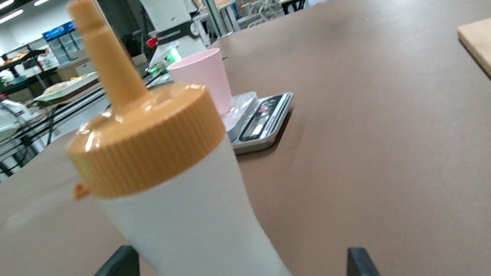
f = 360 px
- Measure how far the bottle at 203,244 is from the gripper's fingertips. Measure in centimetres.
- 4.9 cm
